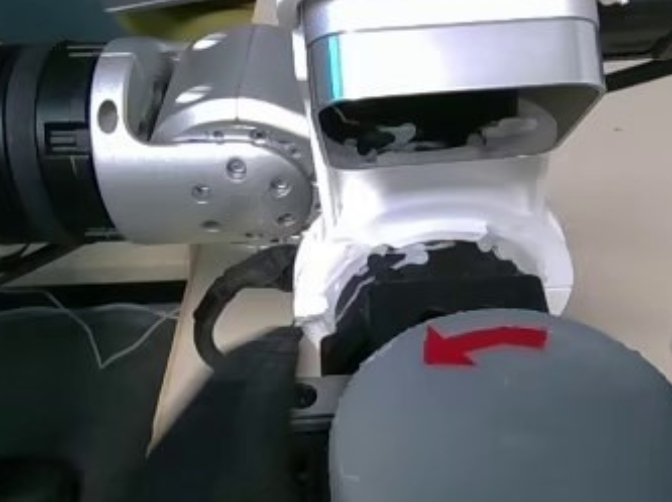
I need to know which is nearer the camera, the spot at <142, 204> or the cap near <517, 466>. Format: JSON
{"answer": "cap near <517, 466>"}
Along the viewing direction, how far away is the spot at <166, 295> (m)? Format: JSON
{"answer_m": 1.266}
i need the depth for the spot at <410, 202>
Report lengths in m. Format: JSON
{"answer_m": 0.177}
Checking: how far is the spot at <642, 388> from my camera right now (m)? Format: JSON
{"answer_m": 0.113}
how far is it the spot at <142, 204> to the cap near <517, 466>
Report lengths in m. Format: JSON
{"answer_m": 0.157}
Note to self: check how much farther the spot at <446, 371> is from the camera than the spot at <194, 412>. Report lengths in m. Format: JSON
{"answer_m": 0.021}
